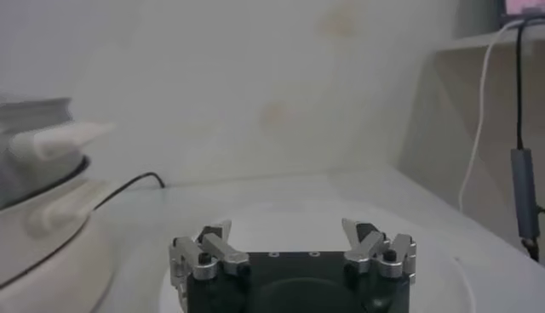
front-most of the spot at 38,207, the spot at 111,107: spot at 38,207
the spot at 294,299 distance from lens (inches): 5.0
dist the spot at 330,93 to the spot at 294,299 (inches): 21.0
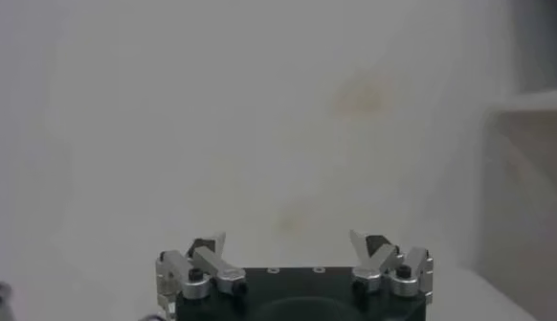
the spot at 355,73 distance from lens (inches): 20.1
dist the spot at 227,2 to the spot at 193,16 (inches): 2.3
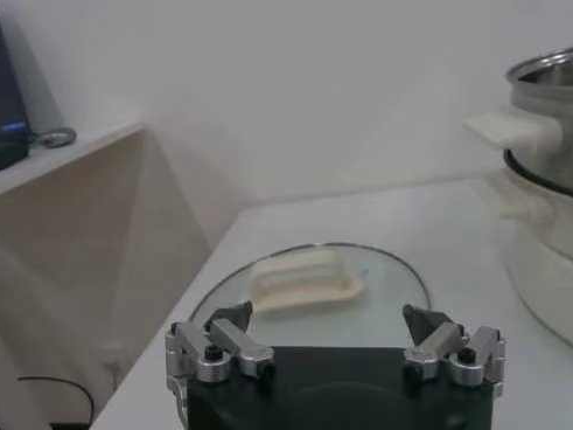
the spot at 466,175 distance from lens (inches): 26.1
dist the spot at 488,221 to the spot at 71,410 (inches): 53.3
